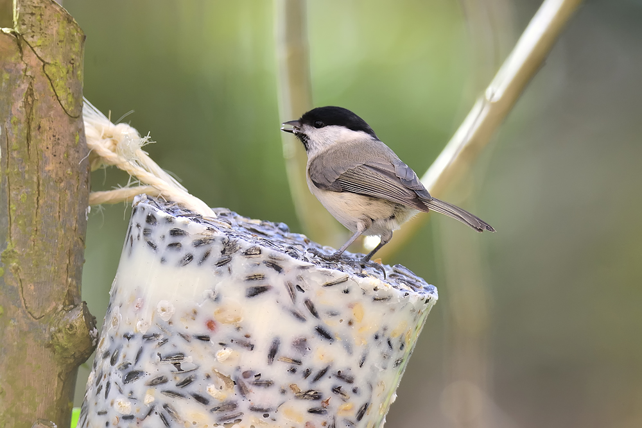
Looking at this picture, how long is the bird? I'd guess 0.124 m.
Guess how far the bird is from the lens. The bird sits about 0.396 m away.
